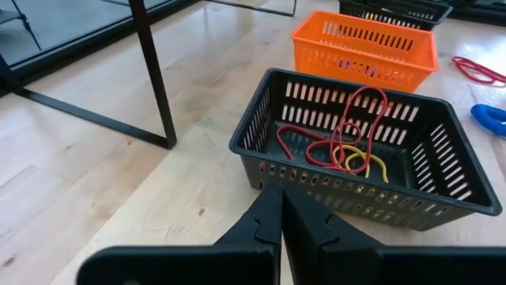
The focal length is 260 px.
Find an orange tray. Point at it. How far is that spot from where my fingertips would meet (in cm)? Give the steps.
Where the fingertips would meet: pixel (278, 189), depth ≈ 11.0 cm
Orange tray: pixel (350, 38), depth ≈ 35.4 cm
Ahead = object depth − fingertip depth = 35.4 − 11.0 = 24.4 cm
Right of the fingertips ≈ 12.3 cm
Down from the fingertips ≈ -16.7 cm
Straight-line distance = √(ahead² + right² + down²) = √(24.4² + 12.3² + (-16.7)²) = 32.0 cm
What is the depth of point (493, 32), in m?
0.501
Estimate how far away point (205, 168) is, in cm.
22.1
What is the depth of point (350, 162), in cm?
22.9
